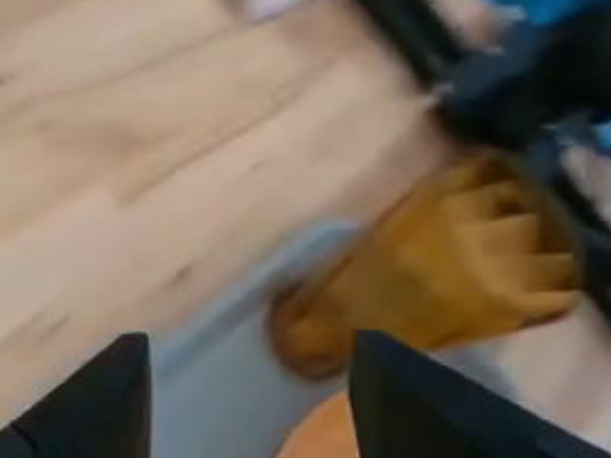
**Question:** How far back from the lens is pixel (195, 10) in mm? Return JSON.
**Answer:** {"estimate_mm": 528}

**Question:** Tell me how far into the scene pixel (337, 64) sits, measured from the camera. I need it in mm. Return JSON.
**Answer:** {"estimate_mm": 600}

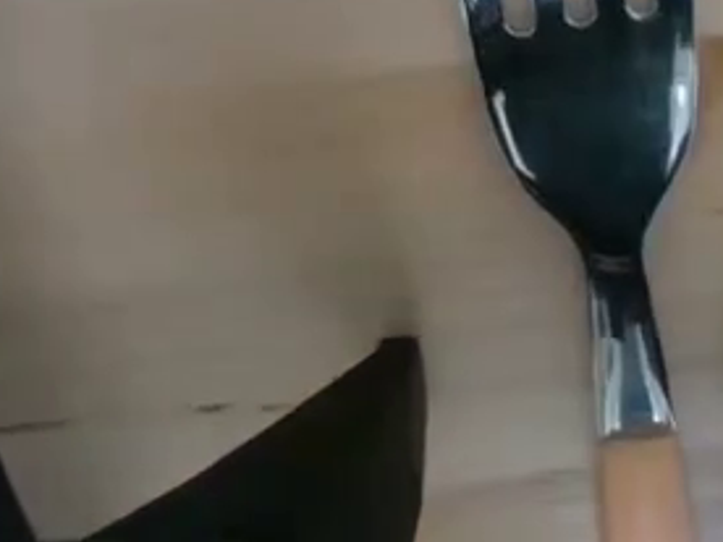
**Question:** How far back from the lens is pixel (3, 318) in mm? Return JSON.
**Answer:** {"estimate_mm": 117}

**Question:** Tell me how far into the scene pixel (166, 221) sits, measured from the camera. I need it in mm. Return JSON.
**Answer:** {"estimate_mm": 107}

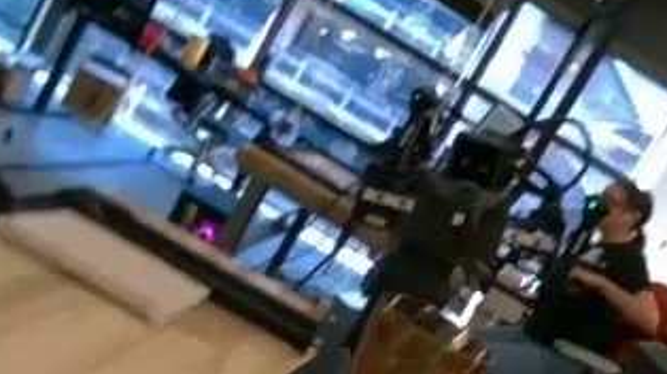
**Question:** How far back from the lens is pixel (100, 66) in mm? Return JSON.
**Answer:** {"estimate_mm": 5055}

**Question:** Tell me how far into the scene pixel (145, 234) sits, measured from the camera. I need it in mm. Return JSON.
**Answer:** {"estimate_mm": 818}

